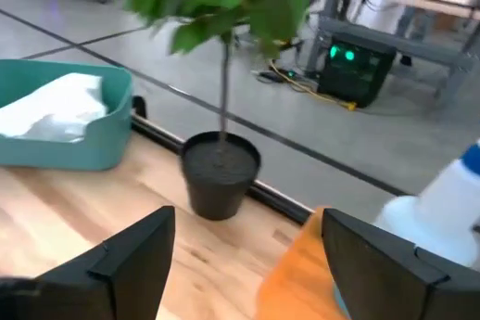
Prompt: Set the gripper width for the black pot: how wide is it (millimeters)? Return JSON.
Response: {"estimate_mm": 111}

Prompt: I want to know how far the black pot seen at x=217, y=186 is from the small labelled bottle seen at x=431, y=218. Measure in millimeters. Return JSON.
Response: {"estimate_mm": 237}

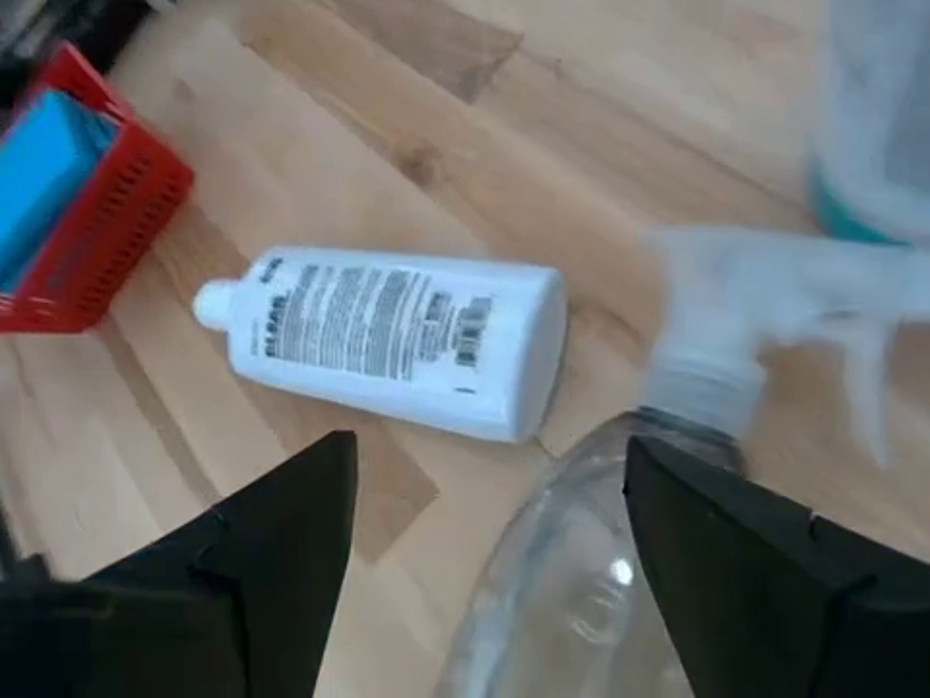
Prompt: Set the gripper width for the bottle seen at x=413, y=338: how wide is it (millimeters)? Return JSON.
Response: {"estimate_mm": 63}

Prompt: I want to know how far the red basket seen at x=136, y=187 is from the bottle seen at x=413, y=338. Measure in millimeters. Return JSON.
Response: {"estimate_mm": 215}

